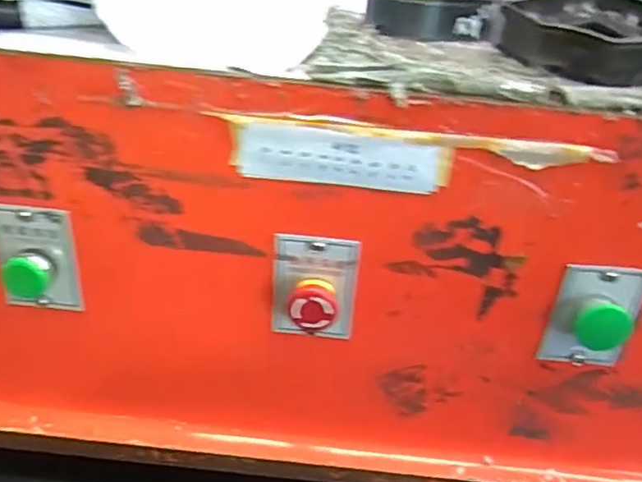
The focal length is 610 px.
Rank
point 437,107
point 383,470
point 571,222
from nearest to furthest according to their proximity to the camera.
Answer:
1. point 437,107
2. point 571,222
3. point 383,470

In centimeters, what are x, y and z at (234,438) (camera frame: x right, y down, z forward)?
(-7.8, 17.8, 54.3)

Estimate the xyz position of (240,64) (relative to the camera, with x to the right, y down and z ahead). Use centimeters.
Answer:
(-5.5, -12.0, 41.7)

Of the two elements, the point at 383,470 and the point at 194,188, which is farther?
the point at 383,470

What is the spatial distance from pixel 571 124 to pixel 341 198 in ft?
0.51

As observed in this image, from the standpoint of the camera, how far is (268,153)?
404mm

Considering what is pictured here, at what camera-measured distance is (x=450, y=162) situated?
15.67 inches

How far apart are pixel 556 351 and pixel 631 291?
0.243ft

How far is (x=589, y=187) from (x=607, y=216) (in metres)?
0.03

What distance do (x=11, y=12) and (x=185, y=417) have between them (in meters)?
0.35

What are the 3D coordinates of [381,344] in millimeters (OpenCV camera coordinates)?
(49, 83, 484)

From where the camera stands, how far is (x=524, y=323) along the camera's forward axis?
17.99 inches

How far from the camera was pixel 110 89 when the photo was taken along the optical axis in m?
0.39

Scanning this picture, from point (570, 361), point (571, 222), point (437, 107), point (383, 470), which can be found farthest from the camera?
point (383, 470)

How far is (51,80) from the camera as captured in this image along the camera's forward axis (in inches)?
15.48

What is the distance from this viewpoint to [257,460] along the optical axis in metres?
0.53

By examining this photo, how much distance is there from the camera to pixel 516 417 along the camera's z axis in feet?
1.69

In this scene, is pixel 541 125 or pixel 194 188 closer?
pixel 541 125

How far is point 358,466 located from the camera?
1.736 feet

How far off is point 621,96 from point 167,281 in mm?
380

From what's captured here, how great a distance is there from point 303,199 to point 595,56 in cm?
20.7

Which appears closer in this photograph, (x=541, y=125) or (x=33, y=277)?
(x=541, y=125)

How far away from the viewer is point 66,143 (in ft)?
1.36
